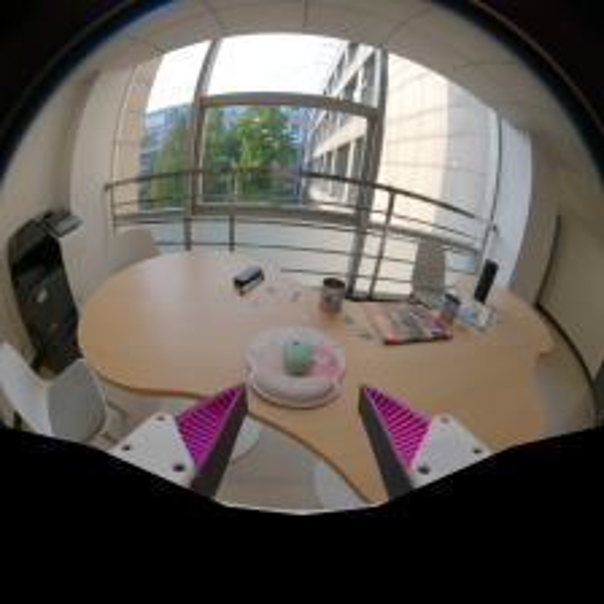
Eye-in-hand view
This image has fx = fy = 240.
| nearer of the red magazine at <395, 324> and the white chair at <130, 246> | red magazine |
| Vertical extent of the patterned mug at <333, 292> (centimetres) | 8.1 |
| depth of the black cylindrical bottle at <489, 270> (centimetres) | 87.5 |
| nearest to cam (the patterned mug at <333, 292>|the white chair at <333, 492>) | patterned mug |
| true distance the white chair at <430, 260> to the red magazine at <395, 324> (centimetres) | 126.4 |
